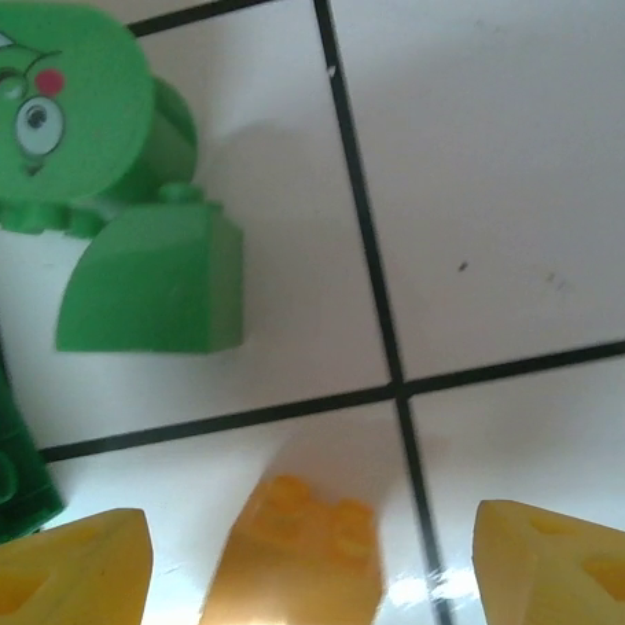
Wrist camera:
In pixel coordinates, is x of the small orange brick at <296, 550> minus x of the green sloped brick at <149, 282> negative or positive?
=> positive
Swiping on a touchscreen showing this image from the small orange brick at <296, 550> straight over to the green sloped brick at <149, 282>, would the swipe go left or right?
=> left
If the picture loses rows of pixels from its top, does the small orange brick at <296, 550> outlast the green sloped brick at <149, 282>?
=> yes
